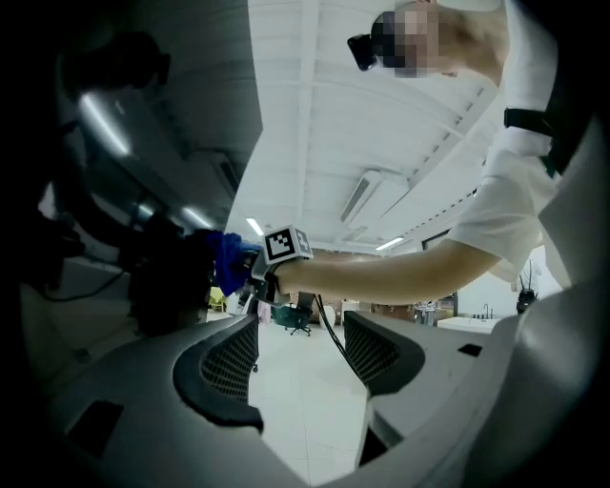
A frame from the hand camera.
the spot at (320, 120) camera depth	1.40 metres.
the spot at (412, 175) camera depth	1.98 metres.
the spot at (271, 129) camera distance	1.55 metres.
